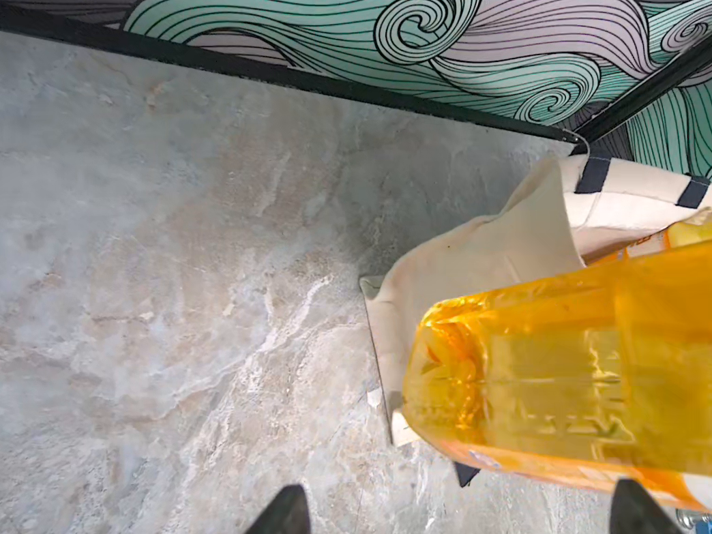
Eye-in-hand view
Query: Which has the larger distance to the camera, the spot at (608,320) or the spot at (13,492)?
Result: the spot at (13,492)
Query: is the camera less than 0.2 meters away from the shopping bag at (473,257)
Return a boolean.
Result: false
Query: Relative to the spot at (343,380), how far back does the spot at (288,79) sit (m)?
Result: 0.096 meters
